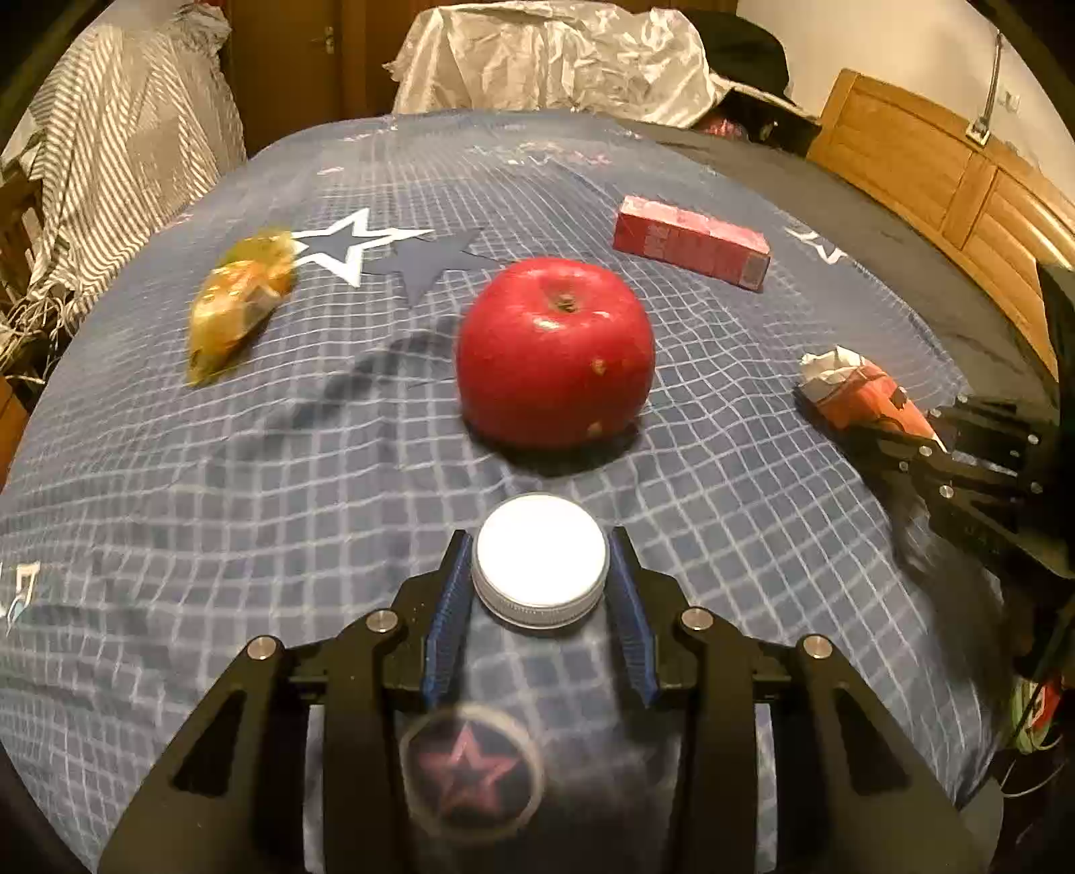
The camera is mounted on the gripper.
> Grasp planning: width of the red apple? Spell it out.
sixty-eight millimetres
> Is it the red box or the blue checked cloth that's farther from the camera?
the red box
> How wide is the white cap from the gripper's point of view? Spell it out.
thirty-seven millimetres
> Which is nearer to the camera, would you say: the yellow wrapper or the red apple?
the red apple
